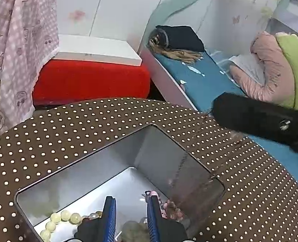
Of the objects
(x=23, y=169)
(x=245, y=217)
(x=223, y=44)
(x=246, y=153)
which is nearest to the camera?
(x=23, y=169)

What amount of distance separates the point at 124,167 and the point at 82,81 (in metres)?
1.063

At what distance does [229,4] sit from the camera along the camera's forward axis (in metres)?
1.578

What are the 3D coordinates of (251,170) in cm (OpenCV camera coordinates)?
(16.8, 7.6, 33.3)

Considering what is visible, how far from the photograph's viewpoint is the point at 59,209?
0.176m

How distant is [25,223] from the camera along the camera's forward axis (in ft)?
0.351

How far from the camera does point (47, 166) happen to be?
0.213 m

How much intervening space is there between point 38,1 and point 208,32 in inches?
53.85

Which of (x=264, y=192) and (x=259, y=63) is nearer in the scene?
(x=264, y=192)

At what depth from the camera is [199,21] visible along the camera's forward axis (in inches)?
63.61

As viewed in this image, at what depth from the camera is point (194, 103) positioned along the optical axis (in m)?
1.103

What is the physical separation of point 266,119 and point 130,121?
23.7cm

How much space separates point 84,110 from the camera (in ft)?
0.995

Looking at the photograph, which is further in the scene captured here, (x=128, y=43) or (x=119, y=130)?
(x=128, y=43)

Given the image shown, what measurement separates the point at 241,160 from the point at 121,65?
106.9 centimetres

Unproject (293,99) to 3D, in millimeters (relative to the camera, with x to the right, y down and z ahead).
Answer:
(968, -171, 1288)

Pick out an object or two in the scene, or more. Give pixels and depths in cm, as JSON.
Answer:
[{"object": "dotted table", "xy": [259, 212], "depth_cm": 26.7}, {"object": "open metal tin", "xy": [169, 157], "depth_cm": 21.4}]

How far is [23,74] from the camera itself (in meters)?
0.614
